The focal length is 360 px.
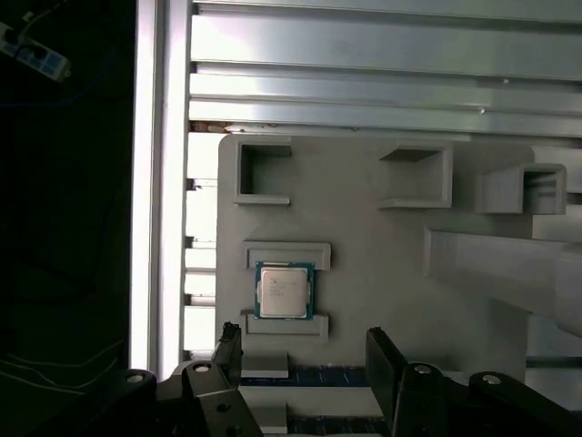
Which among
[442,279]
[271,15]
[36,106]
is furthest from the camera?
[36,106]

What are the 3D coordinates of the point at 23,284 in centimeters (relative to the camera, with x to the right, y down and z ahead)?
(-80.6, 17.9, 108.0)

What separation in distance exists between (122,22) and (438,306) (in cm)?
120.8

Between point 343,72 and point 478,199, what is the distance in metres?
0.128

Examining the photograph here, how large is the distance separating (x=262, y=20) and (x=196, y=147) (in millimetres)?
98

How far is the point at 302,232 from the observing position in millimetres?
244

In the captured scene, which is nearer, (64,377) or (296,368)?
(296,368)

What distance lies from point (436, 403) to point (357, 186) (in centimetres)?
17.3

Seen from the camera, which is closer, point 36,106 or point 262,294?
point 262,294

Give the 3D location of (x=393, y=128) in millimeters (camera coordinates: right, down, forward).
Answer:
(73, -67, 251)

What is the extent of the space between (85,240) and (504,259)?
116.1 centimetres

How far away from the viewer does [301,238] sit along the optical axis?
0.245 m

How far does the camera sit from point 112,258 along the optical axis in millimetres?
1083

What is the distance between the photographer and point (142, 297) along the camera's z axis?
0.812 feet

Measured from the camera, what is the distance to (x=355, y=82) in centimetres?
24.9

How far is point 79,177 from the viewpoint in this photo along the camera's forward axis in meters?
1.068

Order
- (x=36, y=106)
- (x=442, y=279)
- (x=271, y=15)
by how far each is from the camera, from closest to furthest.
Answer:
1. (x=442, y=279)
2. (x=271, y=15)
3. (x=36, y=106)

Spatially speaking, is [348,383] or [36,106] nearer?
[348,383]

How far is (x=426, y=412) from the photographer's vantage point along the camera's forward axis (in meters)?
0.084

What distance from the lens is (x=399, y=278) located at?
24.7 centimetres

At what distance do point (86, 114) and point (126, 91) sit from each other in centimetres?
13.7

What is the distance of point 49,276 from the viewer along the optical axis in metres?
1.081

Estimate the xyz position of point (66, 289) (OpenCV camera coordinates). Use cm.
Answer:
(-67.6, 19.6, 108.5)
